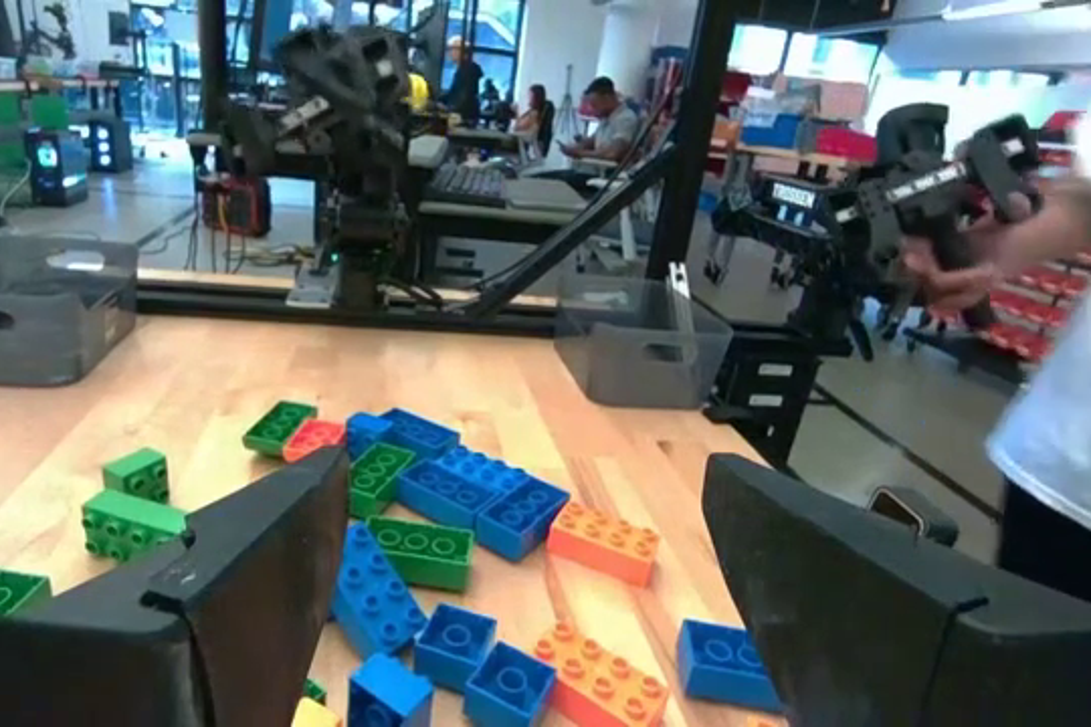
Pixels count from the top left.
<question>To bring the small blue block at x=388, y=695 toward the orange block at x=597, y=538, should the gripper drag it leftward in the image?</question>
<answer>no</answer>
<question>Does the orange block at x=597, y=538 fail to be nearer the camera than the small blue block at x=388, y=695?</question>
<answer>yes</answer>
<question>If depth is the z coordinate along the optical axis, pointing away from the lens, is the depth of the orange block at x=597, y=538 higher than that of the small blue block at x=388, y=695?</question>
<answer>yes</answer>
<question>Going left to right through the image, is the orange block at x=597, y=538 the first of the orange block at x=597, y=538 and the small blue block at x=388, y=695 you would count?</question>
<answer>no</answer>
